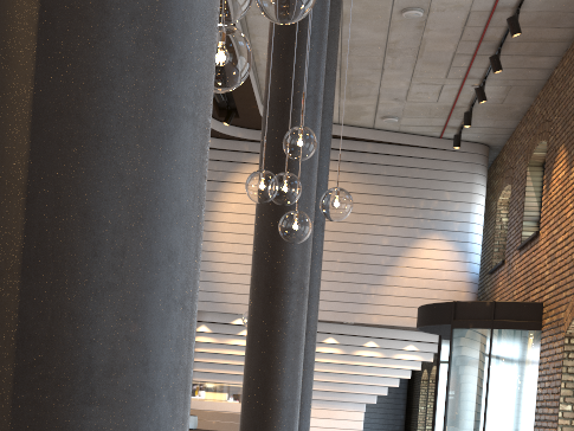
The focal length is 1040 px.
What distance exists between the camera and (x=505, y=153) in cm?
2004

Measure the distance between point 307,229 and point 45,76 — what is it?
414cm

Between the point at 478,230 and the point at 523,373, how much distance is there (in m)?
5.59

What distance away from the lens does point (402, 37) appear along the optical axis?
15014 millimetres

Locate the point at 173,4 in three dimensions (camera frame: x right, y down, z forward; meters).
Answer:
(-0.14, -0.26, 1.37)

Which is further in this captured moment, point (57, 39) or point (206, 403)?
point (206, 403)

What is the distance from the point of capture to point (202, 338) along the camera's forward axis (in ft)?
62.9

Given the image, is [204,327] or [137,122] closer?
[137,122]

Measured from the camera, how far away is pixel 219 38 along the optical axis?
2741mm

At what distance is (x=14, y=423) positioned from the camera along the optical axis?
1.22 meters

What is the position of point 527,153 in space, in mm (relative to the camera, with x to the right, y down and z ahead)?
(3767, -911, 17689)

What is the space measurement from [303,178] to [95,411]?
18.2ft

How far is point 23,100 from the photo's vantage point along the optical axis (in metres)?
1.29

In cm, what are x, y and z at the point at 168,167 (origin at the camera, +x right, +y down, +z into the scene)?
(-15, -6, 135)

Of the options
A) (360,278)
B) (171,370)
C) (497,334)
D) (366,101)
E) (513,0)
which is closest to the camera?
(171,370)

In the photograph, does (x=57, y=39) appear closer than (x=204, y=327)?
Yes

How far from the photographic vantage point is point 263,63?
16.3m

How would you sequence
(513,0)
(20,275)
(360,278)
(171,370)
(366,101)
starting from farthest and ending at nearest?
(360,278)
(366,101)
(513,0)
(171,370)
(20,275)

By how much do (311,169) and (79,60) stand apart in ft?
18.2

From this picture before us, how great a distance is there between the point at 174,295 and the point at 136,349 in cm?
10

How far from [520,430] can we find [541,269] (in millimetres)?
2306

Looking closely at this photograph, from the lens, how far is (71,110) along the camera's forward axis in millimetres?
1287

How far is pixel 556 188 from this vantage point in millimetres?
14931
